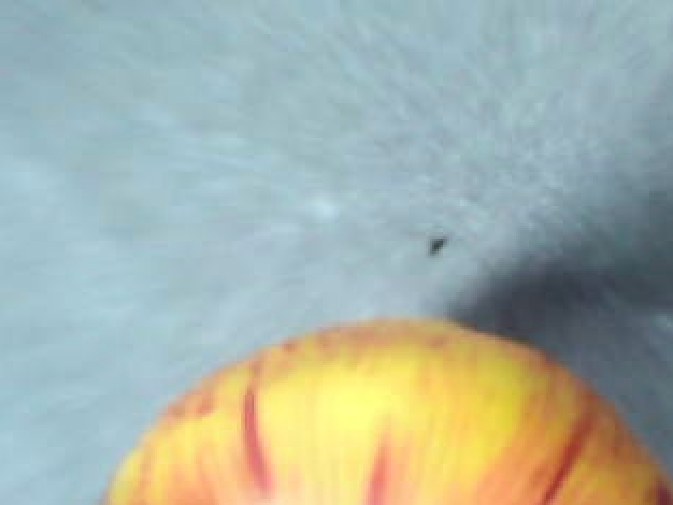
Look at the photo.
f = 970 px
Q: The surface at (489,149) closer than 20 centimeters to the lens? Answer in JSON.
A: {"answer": true}
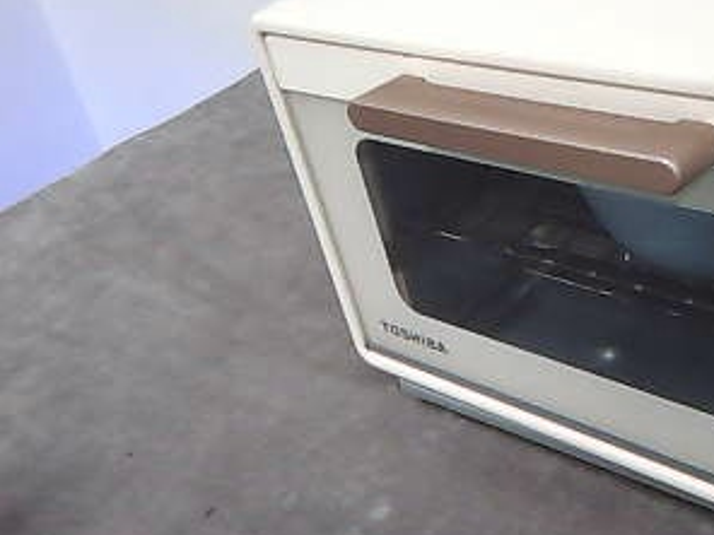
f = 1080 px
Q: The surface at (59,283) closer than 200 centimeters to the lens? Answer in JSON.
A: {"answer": true}
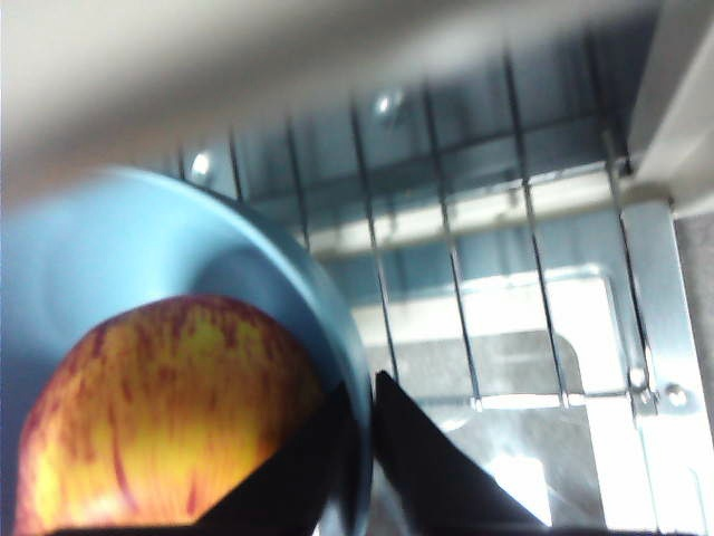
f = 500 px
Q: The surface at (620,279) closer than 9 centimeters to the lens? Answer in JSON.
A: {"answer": false}
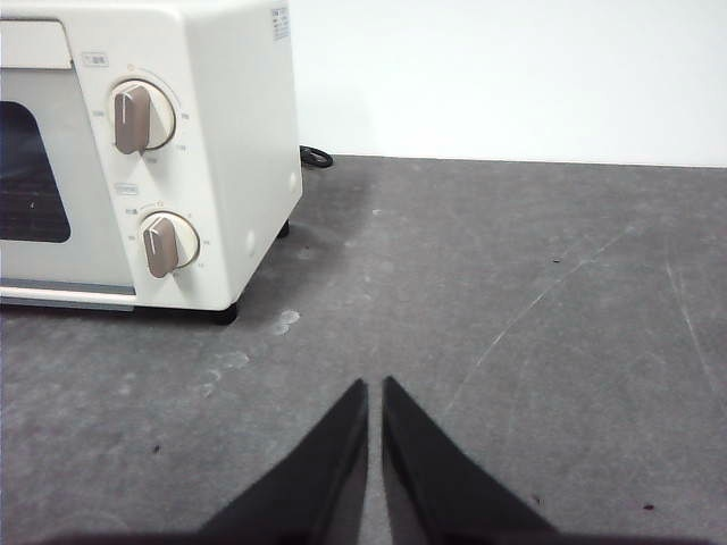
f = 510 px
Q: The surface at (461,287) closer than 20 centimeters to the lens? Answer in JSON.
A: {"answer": false}
